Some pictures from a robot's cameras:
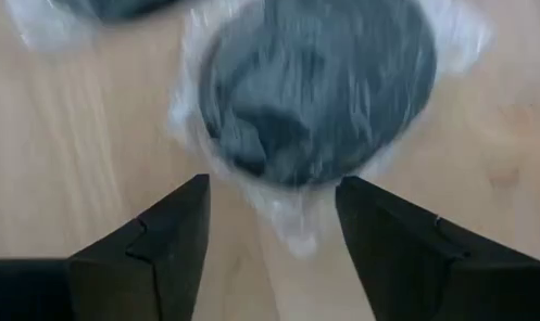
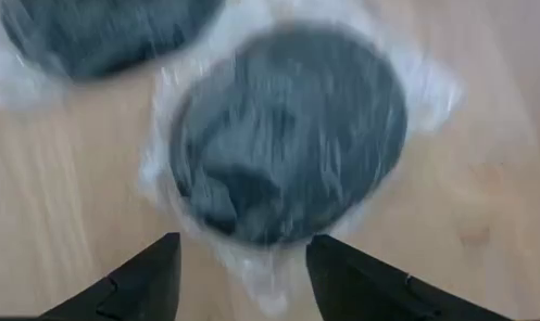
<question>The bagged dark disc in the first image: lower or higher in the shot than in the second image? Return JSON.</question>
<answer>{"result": "higher"}</answer>
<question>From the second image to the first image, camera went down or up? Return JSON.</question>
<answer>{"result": "down"}</answer>
